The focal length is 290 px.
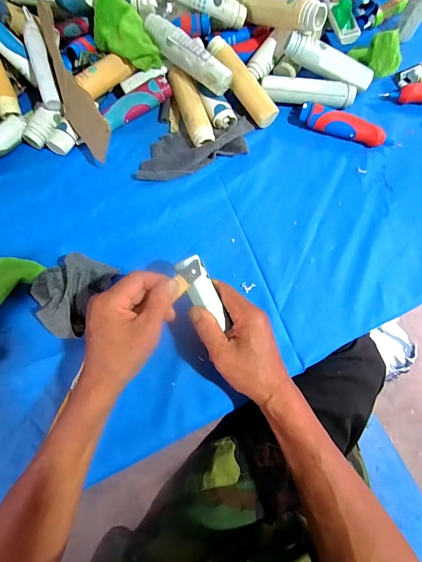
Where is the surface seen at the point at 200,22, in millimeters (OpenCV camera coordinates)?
(-16, -375, 423)

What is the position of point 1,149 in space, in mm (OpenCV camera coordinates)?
(-300, -188, 417)

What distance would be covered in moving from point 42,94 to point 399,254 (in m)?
0.534

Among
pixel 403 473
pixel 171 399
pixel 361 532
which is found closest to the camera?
pixel 361 532

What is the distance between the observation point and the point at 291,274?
38.8 cm

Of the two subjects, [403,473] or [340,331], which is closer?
[340,331]

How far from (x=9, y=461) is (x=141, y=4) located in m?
0.620

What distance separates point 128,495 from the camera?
2.735ft

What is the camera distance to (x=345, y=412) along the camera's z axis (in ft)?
1.155

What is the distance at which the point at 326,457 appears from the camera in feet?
0.892

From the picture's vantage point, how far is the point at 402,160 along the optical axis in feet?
1.406

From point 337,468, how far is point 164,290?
0.771ft

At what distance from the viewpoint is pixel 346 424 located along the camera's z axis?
353mm

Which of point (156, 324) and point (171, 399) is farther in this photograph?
point (171, 399)

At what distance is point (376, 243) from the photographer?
39.6 cm

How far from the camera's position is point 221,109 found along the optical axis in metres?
0.425

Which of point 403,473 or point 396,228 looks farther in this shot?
point 403,473

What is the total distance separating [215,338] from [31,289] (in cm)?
24.6

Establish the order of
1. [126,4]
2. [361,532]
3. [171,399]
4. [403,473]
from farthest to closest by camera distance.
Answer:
[403,473], [126,4], [171,399], [361,532]

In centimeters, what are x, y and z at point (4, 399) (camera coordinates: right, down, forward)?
(-25.0, 14.3, 35.2)

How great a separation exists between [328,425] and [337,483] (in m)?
0.093

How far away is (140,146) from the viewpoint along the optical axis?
43.9 centimetres

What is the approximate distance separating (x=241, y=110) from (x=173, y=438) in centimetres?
46.3
